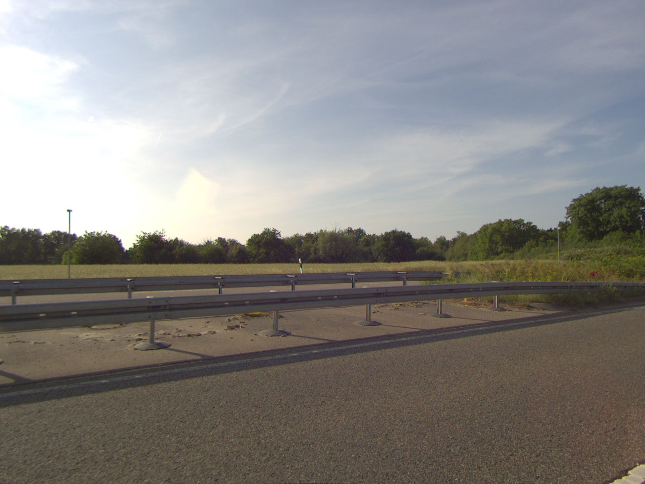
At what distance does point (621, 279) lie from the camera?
12732 millimetres

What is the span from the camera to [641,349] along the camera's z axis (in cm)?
598

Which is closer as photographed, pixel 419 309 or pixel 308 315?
pixel 308 315

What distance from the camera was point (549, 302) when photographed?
10004 mm

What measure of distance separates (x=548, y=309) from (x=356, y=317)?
4899 mm

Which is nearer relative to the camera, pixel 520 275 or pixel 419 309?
pixel 419 309

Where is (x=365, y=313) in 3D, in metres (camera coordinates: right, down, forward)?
(0.82, 1.35, 7.79)

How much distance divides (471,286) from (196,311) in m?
6.19

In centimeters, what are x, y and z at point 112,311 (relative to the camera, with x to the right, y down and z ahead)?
(-277, 87, 515)

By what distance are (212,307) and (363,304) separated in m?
3.16

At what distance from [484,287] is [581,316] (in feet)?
6.42

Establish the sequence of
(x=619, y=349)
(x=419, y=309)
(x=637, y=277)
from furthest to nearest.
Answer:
(x=637, y=277), (x=419, y=309), (x=619, y=349)

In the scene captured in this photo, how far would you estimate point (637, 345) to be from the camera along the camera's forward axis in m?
6.15

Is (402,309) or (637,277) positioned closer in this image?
(402,309)

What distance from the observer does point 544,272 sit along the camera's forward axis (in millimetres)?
11650

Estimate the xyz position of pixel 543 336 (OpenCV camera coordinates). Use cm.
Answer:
(359, 148, 652)

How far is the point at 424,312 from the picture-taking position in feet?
28.7

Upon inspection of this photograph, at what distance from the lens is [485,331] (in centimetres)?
693

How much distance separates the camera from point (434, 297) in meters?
8.93

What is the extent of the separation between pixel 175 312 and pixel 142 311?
0.44 metres

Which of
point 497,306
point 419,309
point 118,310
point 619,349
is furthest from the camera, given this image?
point 497,306

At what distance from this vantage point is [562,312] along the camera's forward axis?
900 centimetres

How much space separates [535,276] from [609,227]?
87.7 meters
